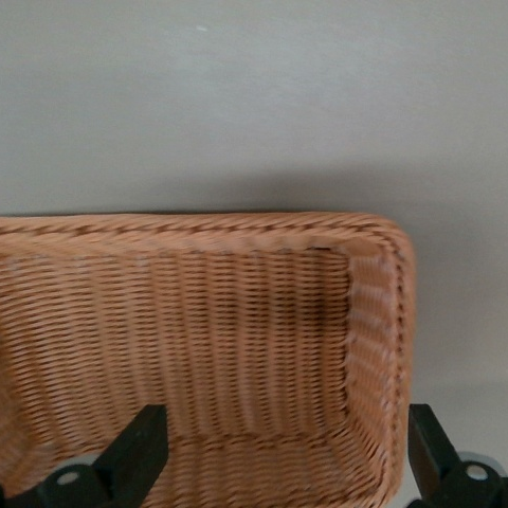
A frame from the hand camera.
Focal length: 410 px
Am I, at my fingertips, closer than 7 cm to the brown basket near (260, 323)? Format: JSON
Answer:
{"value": false}
